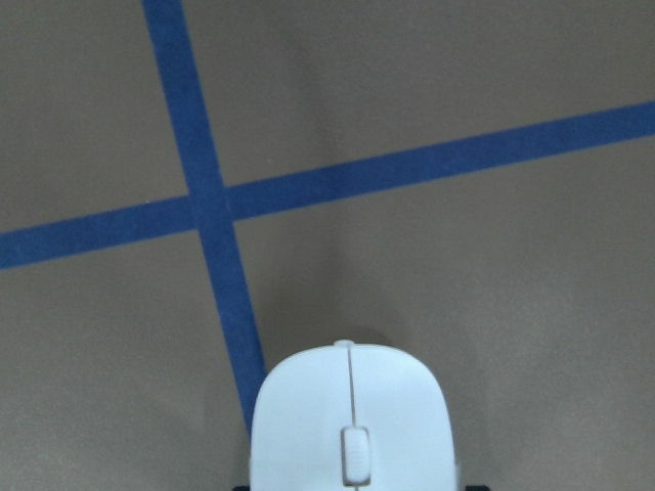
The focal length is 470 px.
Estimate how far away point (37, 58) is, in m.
0.135
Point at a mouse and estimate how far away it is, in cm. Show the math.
Pixel: (351, 414)
Edge pixels: (254, 415), (448, 415)
Span in the image = 448 - 254 = 194 px
Physical span ≈ 5.4 cm
Distance = focal length * physical span / span in the image = 470 * 5.4 / 194 = 13.1 cm
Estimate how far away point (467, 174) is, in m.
0.146
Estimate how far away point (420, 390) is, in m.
0.133
